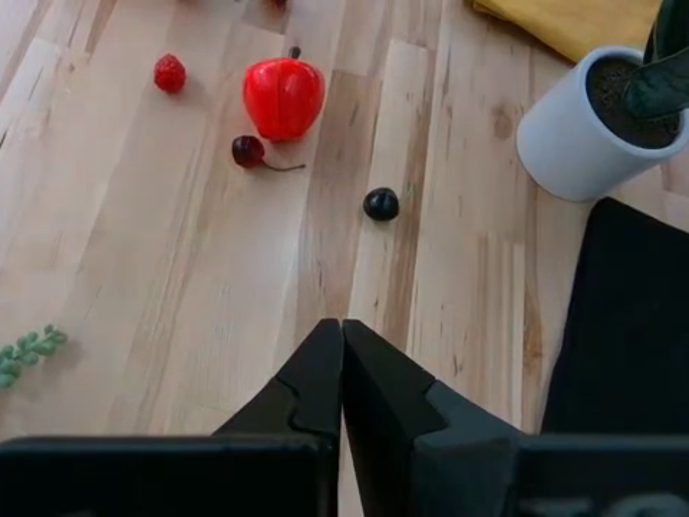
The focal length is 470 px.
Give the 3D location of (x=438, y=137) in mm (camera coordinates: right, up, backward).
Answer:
(76, 99, -389)

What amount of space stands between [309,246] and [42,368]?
0.603ft

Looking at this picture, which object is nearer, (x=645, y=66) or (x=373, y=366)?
(x=373, y=366)

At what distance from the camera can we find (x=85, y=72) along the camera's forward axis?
0.325 metres

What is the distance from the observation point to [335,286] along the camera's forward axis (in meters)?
0.324

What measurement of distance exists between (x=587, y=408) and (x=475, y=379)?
3.17 inches

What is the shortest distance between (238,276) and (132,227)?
78mm

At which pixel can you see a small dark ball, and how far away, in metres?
(379, 204), 0.333 metres

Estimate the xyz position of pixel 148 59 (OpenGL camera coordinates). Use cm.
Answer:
(-14.9, 15.1, -34.2)

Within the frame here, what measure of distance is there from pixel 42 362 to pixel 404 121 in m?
0.312

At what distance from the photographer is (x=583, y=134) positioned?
344 millimetres

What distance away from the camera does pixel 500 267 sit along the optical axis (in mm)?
364

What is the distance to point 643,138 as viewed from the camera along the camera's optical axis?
1.124 ft

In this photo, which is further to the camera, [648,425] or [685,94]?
[648,425]

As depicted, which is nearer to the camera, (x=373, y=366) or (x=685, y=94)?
(x=373, y=366)

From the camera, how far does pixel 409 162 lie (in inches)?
14.70

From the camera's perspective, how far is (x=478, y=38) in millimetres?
437

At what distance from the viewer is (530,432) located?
0.329 metres
